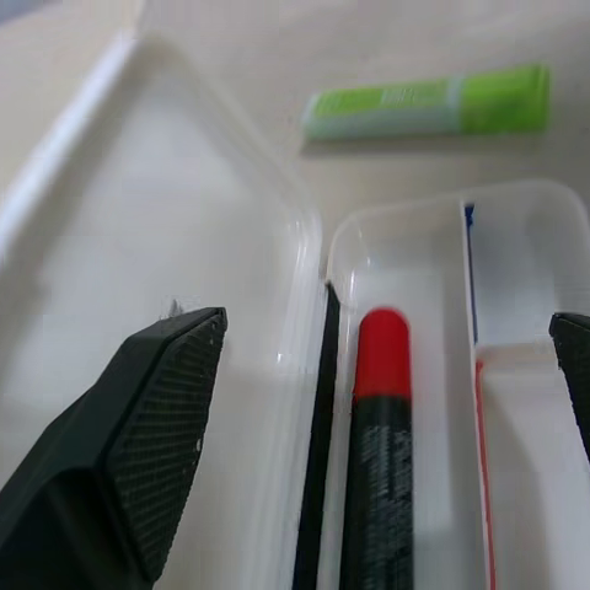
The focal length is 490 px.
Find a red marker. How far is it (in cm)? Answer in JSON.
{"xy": [377, 507], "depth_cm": 13.0}
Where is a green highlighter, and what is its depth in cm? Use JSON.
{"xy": [503, 101], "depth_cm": 21.0}
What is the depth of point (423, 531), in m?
0.128
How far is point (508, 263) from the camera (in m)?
0.165
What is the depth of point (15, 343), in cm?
8.7
